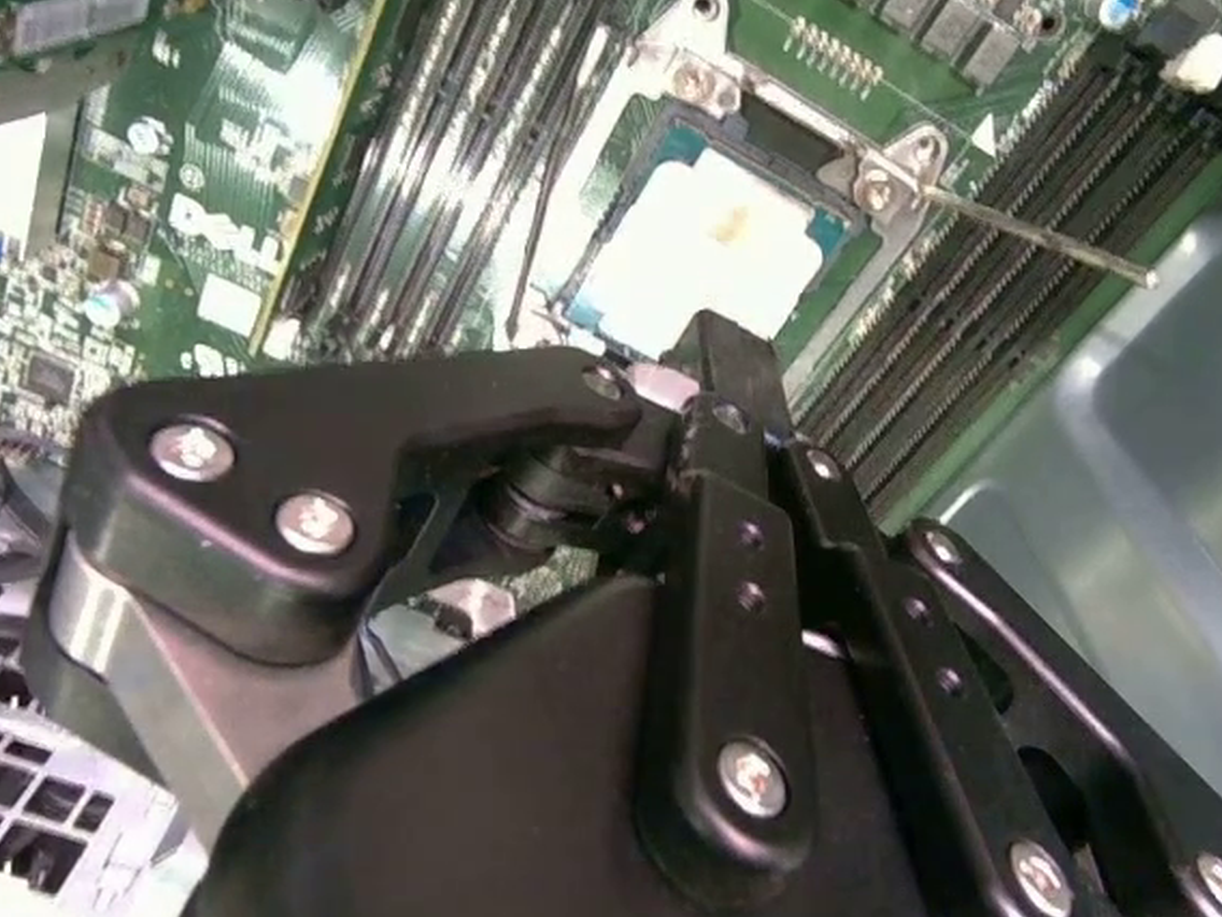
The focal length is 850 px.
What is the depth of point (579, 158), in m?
0.188
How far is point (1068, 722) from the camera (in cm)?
9.8
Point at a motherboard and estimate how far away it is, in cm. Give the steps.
Location: (399, 128)
Edges: (59, 207), (1203, 207)
Size in the image = 1203 - 59 = 1144 px
Real size ≈ 26.4 cm
Distance = focal length × real size / size in the image = 850 × 26.4 / 1144 = 19.6 cm
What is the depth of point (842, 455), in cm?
22.7
